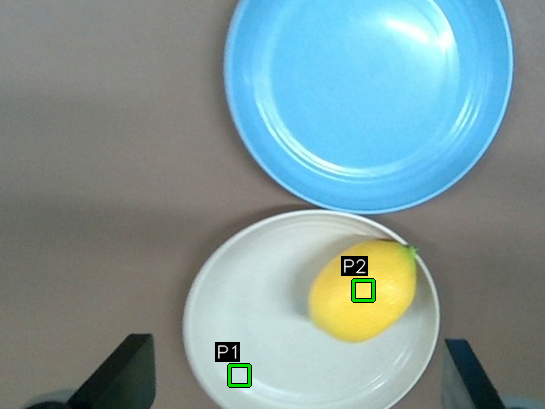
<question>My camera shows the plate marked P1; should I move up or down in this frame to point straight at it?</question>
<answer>down</answer>
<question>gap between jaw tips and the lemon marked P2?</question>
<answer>roughly 171mm</answer>
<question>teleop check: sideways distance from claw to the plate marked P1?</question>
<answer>left 62mm</answer>
